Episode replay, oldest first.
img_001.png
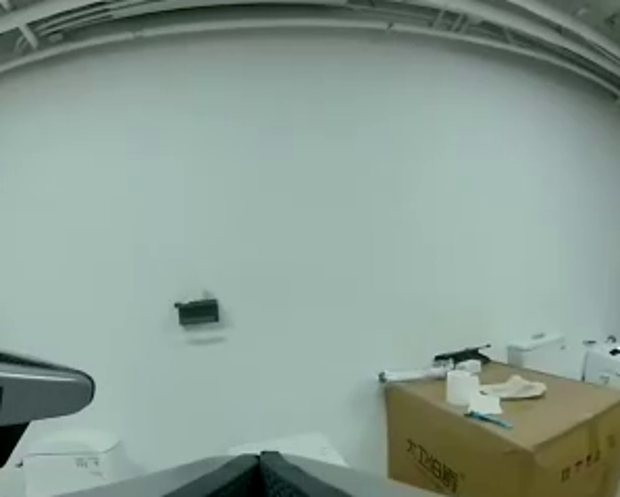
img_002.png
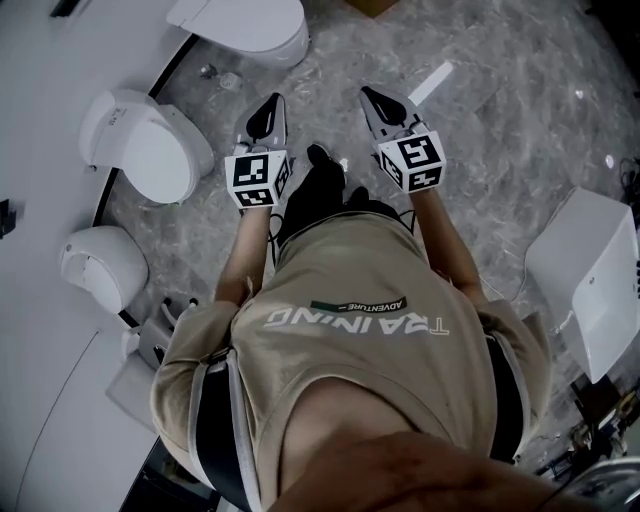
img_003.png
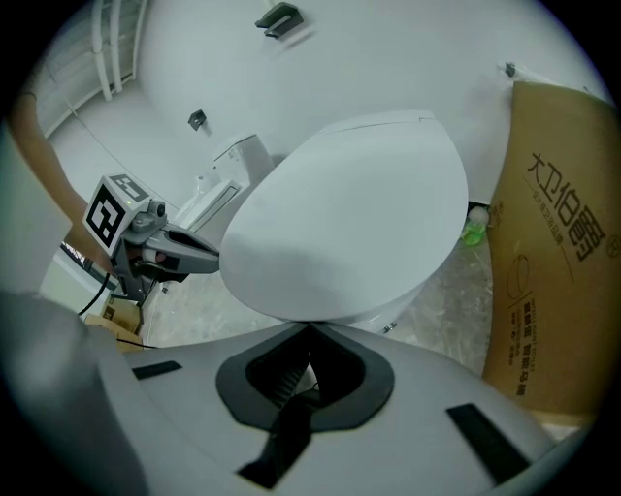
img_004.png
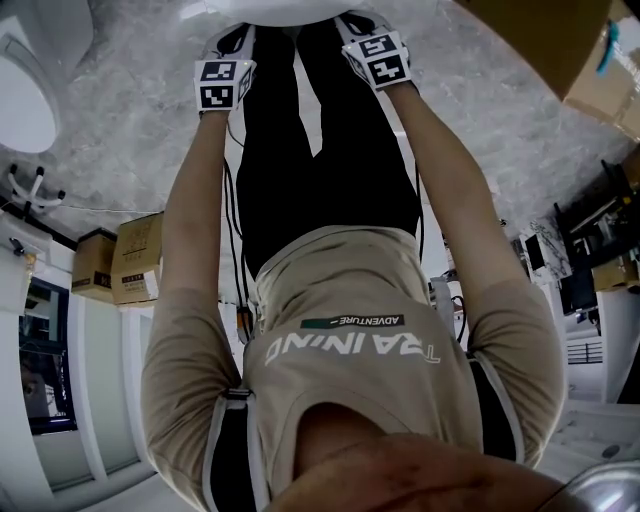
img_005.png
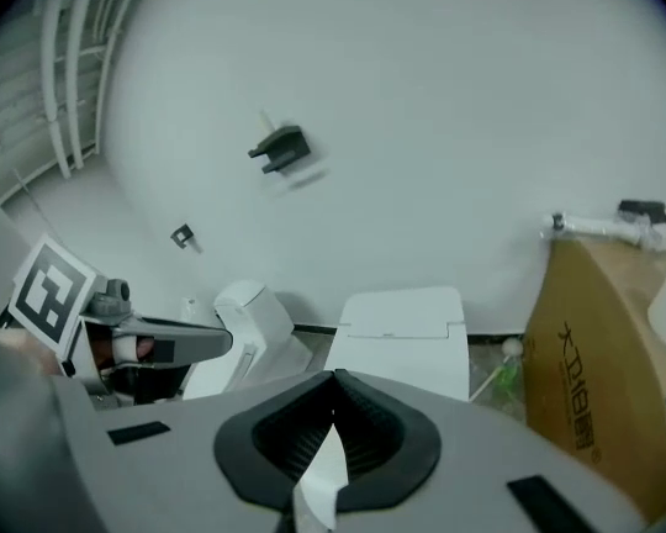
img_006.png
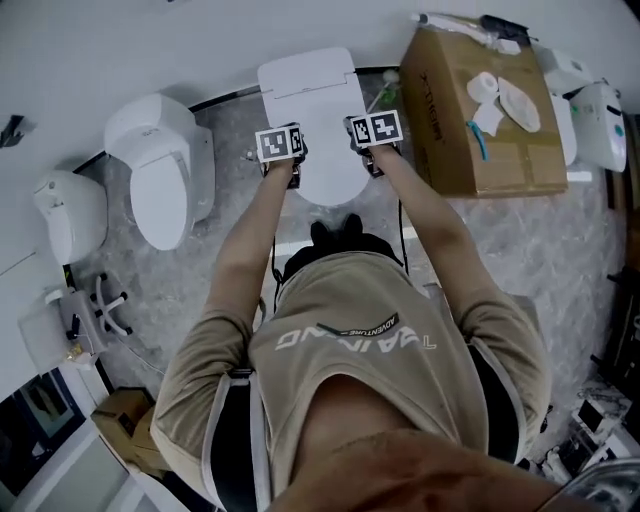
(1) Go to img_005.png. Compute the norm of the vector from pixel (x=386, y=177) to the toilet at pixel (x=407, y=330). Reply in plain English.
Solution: ~0.46 metres
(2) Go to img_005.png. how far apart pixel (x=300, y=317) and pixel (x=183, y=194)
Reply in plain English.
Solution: Estimated: 1.13 metres.
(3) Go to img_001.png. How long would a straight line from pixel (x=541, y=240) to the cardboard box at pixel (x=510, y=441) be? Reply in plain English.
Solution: About 1.51 metres.
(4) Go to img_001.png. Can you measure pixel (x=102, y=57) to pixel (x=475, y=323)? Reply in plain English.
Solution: Approximately 2.36 metres.
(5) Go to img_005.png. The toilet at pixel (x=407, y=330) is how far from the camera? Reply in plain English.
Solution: That's 0.50 metres.
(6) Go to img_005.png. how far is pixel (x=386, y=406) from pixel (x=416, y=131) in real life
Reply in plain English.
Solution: Roughly 0.59 metres in a straight line.
